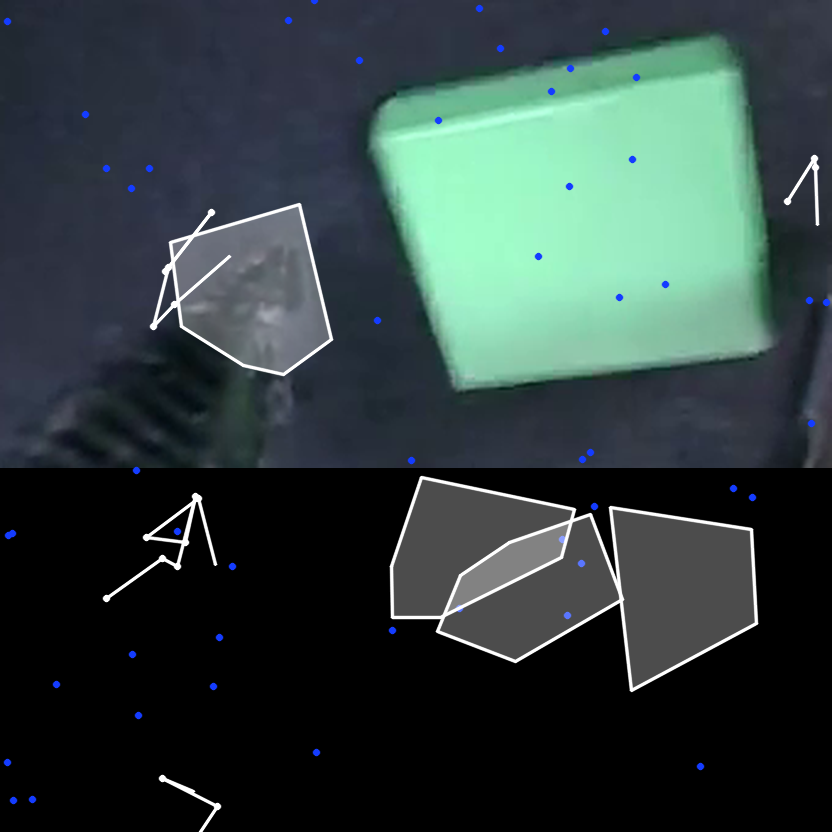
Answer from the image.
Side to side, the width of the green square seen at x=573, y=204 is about 0.038 m.
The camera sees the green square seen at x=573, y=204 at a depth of 0.115 m.
